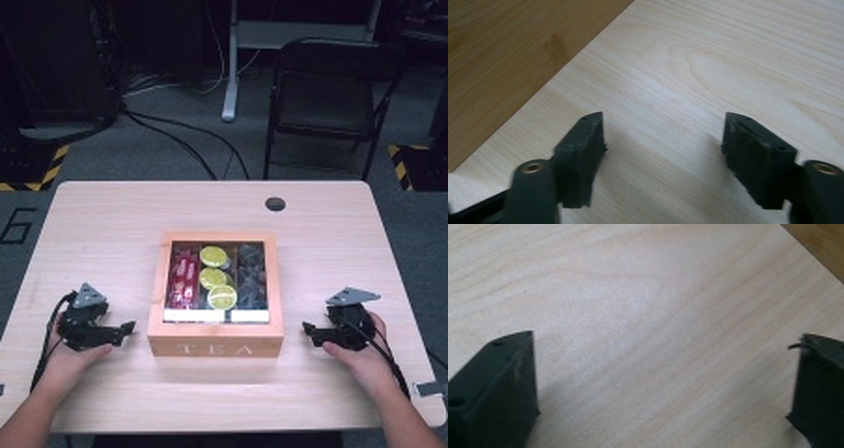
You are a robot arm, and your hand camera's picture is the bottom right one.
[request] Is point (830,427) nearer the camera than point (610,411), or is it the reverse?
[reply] Point (830,427)
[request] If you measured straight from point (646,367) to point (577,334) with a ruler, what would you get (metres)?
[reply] Around 0.023 meters
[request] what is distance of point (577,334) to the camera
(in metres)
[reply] Around 0.114 meters
